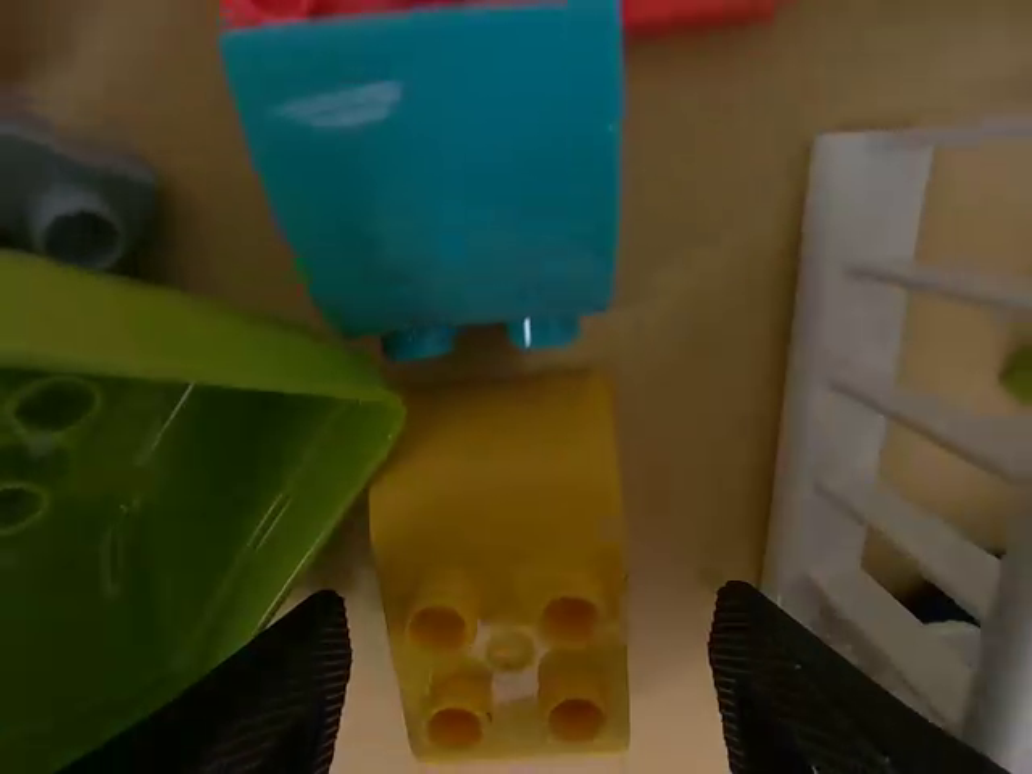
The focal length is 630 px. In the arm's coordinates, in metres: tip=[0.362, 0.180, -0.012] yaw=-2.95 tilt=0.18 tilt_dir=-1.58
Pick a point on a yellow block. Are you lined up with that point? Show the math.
Yellow block: at (505, 516)
Going straight down, the gripper lands at: (533, 621)
Error right in the image: about -0.004 m
Error up in the image: about 0.023 m
Image right, in the arm's axes = (cos(yaw), sin(yaw)) = (cos(-2.95), sin(-2.95)) = (-0.982, -0.190)
Image up, in the arm's axes = (-sin(yaw), cos(yaw)) = (0.190, -0.982)
Move = error right * image right + error up * image up = -0.004 * (-0.982, -0.190) + 0.023 * (0.190, -0.982) = (0.008, -0.022) m
Target = tip + move = (0.362, 0.180) + (0.008, -0.022) = (0.370, 0.158) m
Distance to move = sqrt(0.008^2 + (-0.022)^2) = 0.023 m
Lined up (within 0.02 m)? 0.023 >= 0.02, so no
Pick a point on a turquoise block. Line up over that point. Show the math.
Turquoise block: at (453, 176)
Going straight down, the gripper lands at: (533, 621)
Error right in the image: about -0.008 m
Error up in the image: about 0.063 m
Image right, in the arm's axes = (cos(yaw), sin(yaw)) = (cos(-2.95), sin(-2.95)) = (-0.982, -0.190)
Image up, in the arm's axes = (-sin(yaw), cos(yaw)) = (0.190, -0.982)
Move = error right * image right + error up * image up = -0.008 * (-0.982, -0.190) + 0.063 * (0.190, -0.982) = (0.020, -0.060) m
Target = tip + move = (0.362, 0.180) + (0.020, -0.060) = (0.382, 0.120) m
Distance to move = sqrt(0.020^2 + (-0.060)^2) = 0.063 m
Lined up before the move (within 0.02 m)? 0.063 >= 0.02, so no
